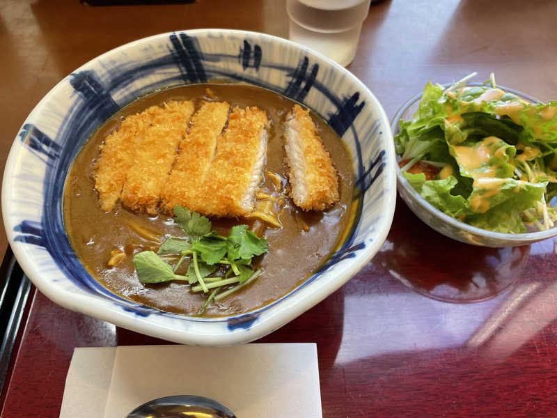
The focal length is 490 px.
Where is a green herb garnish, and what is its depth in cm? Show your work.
Position in the image: (203, 257)
Edges: (134, 258), (266, 250)
Span in the image = sqrt((266 - 134)^2 + (258 - 250)^2) = 132 px
Real span ≈ 7.2 cm
Distance = focal length * real span / span in the image = 490 * 7.2 / 132 = 26.7 cm
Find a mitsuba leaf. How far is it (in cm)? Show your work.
Position in the image: (152, 268)
Edges: (134, 258), (173, 279)
Span in the image = sqrt((173 - 134)^2 + (279 - 258)^2) = 44 px
Real span ≈ 2.4 cm
Distance = focal length * real span / span in the image = 490 * 2.4 / 44 = 26.7 cm
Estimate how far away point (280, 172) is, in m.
0.315
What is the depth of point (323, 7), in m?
0.368
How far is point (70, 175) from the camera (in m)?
0.303
